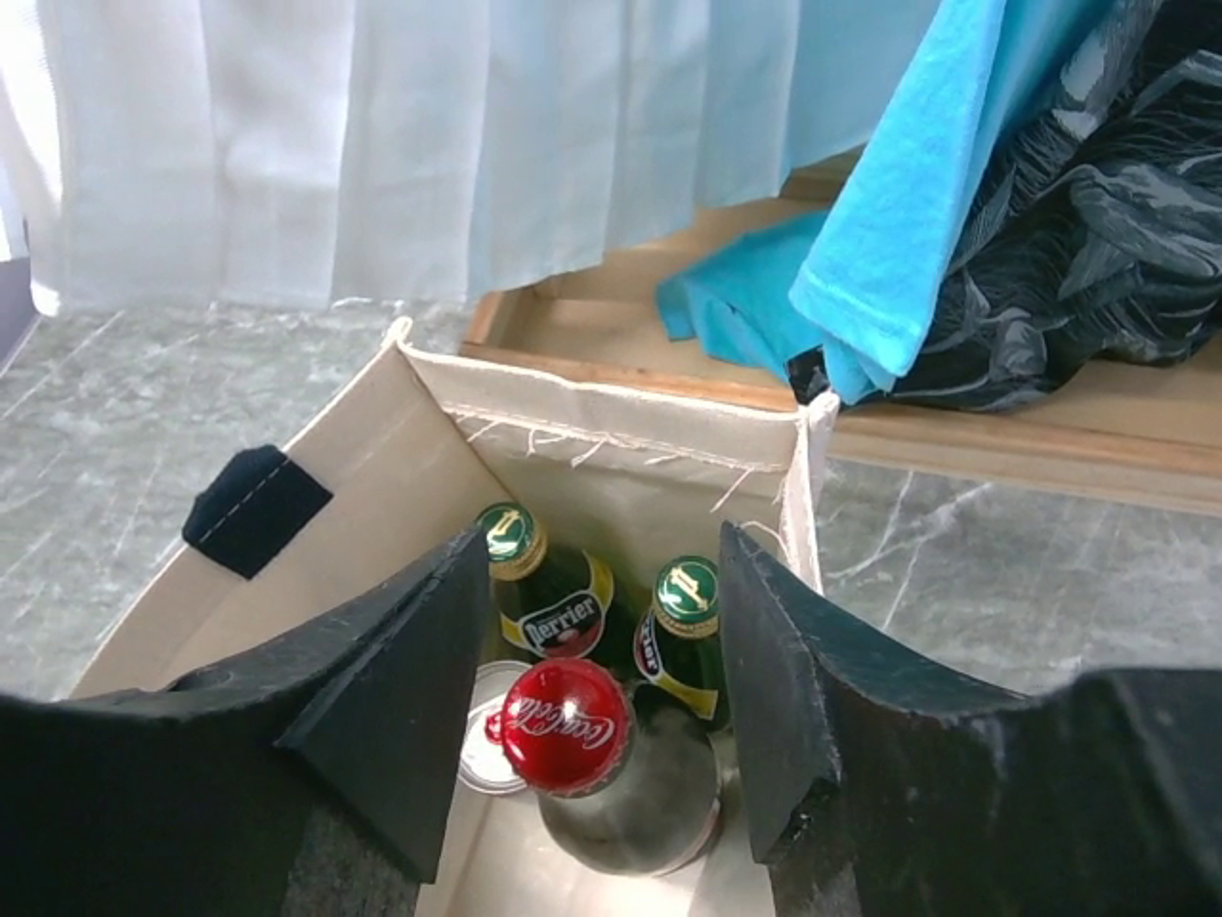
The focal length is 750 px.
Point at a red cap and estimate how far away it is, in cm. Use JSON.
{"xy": [566, 717], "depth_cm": 15.4}
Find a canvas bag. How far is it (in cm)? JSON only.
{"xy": [634, 476], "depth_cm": 25.9}
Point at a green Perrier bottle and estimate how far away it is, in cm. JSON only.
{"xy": [562, 602], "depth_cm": 32.3}
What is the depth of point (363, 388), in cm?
23.9
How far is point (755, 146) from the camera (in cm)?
42.6
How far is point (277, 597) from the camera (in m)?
0.237
